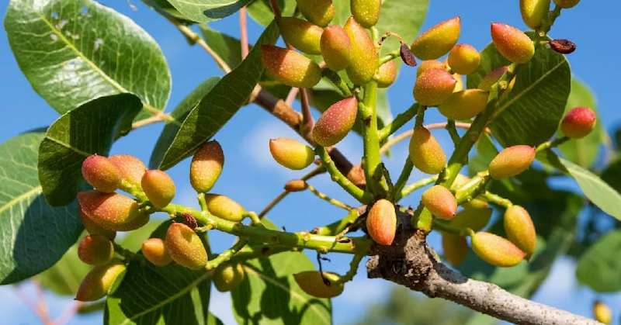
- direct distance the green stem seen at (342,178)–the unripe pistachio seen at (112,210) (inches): 3
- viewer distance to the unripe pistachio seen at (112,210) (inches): 13
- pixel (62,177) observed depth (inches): 14
